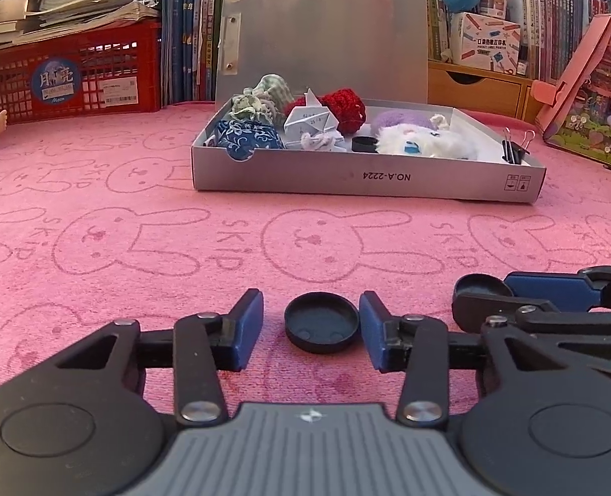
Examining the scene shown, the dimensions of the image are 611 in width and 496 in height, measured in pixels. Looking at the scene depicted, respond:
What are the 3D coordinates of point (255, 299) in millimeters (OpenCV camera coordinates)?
(-18, 19, 135)

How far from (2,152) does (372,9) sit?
557mm

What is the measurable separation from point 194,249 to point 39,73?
20.43 inches

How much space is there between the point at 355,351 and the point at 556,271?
155mm

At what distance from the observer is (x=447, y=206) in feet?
0.895

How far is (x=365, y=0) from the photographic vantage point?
0.466 meters

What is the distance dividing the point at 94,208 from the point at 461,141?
29.7 centimetres

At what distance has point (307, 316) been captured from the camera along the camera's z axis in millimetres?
162

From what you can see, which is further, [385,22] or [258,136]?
[385,22]

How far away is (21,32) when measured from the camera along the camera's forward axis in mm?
389

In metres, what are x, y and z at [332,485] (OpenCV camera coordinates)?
(0.004, 0.035, 0.047)

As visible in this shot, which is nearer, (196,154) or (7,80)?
(196,154)

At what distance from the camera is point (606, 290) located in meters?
0.132

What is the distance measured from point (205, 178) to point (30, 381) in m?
0.224

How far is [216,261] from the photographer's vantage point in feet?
0.666

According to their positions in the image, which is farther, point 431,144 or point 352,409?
point 431,144

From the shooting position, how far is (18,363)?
12.5 centimetres

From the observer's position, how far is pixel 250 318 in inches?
4.82

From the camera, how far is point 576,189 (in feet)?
1.099

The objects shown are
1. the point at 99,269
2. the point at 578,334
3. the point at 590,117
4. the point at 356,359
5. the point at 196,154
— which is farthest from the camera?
the point at 590,117

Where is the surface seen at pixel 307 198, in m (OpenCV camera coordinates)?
(0.001, -0.037, 0.274)

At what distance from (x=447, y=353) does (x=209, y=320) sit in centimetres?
6.7

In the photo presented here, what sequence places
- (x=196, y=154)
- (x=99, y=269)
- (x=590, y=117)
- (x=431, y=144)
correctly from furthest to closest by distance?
(x=590, y=117)
(x=431, y=144)
(x=196, y=154)
(x=99, y=269)
